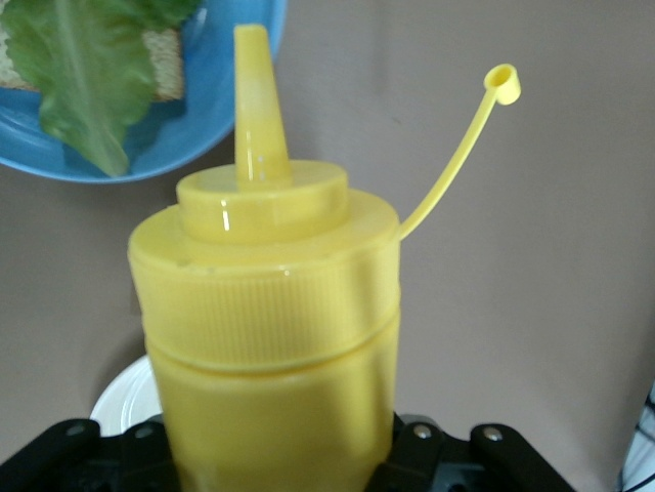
farther from lens, point <512, 214> or point <362, 232>: Point <512, 214>.
point <582, 38>–point <362, 232> distance: 225 mm.
point <586, 265> camera distance: 324 mm.
point <582, 38> camera distance: 250 mm.
lens-to-point <75, 269> distance: 244 mm.
estimated 3D distance, point <73, 249> to point <586, 265>: 378 mm.
point <128, 285> camera distance: 254 mm.
